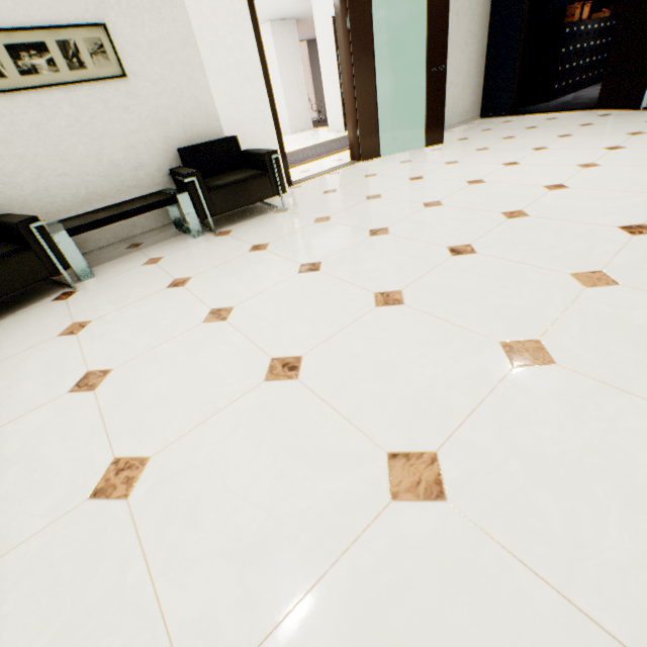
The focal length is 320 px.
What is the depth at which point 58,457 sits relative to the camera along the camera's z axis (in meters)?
1.33

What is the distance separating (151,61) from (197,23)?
0.66 meters

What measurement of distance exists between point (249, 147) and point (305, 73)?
14756 millimetres

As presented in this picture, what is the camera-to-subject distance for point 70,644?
82 centimetres

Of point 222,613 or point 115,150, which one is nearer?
point 222,613

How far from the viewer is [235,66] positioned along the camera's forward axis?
372 centimetres

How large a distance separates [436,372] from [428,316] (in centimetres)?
40

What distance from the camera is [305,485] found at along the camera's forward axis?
41.6 inches

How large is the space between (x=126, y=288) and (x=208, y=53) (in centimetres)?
282

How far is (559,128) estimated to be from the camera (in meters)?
4.85

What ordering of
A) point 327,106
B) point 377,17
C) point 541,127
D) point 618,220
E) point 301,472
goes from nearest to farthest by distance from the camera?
1. point 301,472
2. point 618,220
3. point 377,17
4. point 541,127
5. point 327,106

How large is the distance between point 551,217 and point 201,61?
3805 mm

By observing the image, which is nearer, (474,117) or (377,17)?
(377,17)

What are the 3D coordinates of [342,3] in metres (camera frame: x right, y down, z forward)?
(0.25, -4.25, 4.30)

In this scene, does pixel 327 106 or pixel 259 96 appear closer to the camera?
pixel 259 96

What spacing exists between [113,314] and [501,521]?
250cm

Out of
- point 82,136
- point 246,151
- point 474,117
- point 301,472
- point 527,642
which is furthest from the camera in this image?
point 474,117

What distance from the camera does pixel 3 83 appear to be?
2.69 m

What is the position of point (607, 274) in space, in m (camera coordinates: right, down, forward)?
(1.50, -0.26, 1.72)

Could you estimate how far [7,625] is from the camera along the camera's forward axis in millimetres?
881

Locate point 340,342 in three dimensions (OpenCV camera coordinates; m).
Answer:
(0.08, 0.09, 1.63)

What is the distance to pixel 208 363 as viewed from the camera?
5.47 feet

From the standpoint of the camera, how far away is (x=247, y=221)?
142 inches
